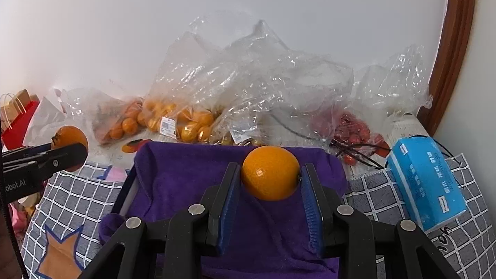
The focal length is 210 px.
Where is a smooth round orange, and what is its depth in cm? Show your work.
Location: (269, 169)
Edge pixels: (242, 169), (297, 177)
Size in pixels = √((297 - 242)² + (177 - 169)²) = 56 px
Actual size ≈ 3.1 cm
Distance from the camera = focal length × actual size / size in pixels = 210 × 3.1 / 56 = 11.6 cm
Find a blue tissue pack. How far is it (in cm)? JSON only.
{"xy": [432, 196], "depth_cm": 21.4}
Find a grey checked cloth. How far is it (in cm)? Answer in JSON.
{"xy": [379, 193], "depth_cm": 28.9}
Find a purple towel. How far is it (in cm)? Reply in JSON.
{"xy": [267, 252], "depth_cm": 23.5}
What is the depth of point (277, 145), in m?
0.369
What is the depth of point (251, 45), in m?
0.373
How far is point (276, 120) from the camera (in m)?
0.352
